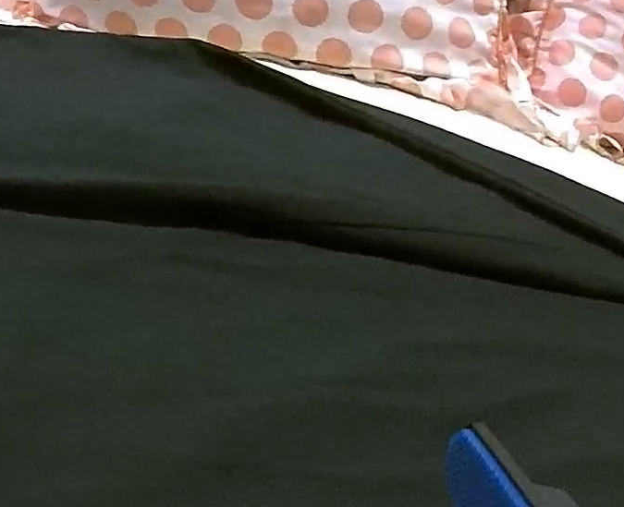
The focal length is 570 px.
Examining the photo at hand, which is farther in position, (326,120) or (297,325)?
(326,120)

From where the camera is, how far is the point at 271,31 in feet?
1.417

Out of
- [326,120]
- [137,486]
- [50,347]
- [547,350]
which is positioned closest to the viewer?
[137,486]

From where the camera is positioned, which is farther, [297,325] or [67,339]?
[297,325]

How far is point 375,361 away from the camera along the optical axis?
0.201m

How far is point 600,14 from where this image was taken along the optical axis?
45.8 cm

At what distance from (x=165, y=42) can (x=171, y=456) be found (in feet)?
1.141

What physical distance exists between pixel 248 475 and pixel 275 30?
0.370 m

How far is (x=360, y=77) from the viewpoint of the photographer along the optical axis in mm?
454

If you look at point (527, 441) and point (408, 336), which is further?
point (408, 336)

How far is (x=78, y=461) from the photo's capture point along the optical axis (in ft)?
0.458

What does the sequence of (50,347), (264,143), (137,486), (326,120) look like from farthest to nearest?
(326,120), (264,143), (50,347), (137,486)

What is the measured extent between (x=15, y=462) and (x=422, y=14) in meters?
0.434

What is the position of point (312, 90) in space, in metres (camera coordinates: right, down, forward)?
(0.002, -0.104, 0.354)

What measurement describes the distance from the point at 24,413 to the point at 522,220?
250 mm

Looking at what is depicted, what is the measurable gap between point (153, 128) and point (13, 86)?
0.109 m

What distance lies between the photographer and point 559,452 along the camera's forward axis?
18.6cm

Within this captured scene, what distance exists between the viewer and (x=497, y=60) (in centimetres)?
47.1

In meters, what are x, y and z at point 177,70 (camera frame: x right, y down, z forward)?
(-0.087, -0.124, 0.360)

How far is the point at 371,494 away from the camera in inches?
6.16

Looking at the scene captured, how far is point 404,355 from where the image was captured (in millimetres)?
207

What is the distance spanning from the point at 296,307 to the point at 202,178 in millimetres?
70

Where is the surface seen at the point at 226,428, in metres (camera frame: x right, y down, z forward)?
(-0.025, 0.052, 0.163)
